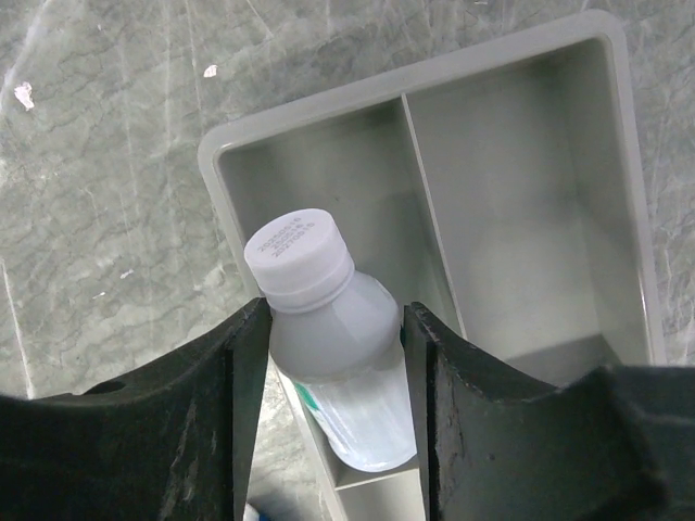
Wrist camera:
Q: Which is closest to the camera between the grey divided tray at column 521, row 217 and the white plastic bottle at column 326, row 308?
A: The white plastic bottle
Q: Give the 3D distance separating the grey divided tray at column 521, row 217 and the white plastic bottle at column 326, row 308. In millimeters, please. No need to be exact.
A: 100mm
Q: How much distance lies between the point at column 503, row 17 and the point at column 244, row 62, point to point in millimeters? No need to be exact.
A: 102mm
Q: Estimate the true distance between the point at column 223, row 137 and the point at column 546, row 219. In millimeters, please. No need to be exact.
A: 135mm
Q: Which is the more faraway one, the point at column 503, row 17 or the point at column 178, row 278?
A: The point at column 178, row 278
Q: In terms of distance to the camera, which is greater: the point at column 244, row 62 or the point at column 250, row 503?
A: The point at column 250, row 503
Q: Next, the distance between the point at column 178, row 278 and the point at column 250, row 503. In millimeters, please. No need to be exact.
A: 124mm
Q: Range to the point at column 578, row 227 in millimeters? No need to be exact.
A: 184mm
